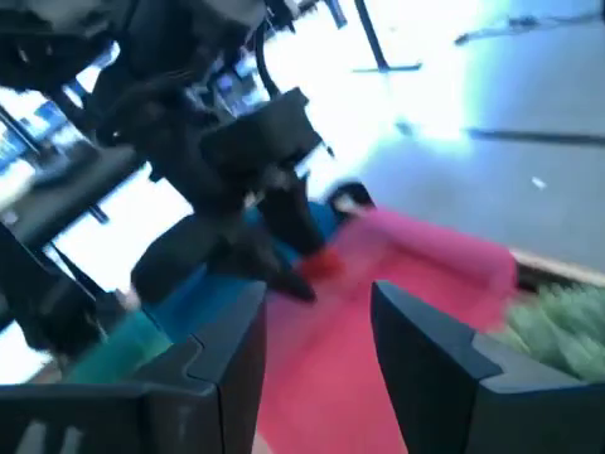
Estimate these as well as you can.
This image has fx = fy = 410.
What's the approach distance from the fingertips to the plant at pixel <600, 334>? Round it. 8 centimetres
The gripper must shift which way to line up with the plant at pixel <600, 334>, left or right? Right
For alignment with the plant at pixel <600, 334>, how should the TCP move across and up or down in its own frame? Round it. Right by 15 centimetres and down by 7 centimetres
